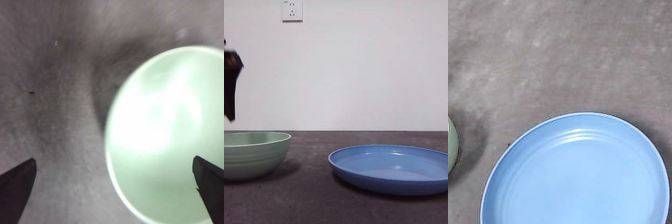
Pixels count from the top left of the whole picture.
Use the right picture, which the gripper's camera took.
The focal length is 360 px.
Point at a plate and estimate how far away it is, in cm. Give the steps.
Pixel: (576, 204)
Opposite edges: (481, 206), (668, 206)
Apparent size = 668 - 481 = 187 px
Real size ≈ 19.0 cm
Depth = focal length * real size / apparent size = 360 * 19.0 / 187 = 36.6 cm
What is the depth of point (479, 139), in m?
0.486
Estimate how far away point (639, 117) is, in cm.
39.4
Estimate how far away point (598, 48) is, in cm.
46.6
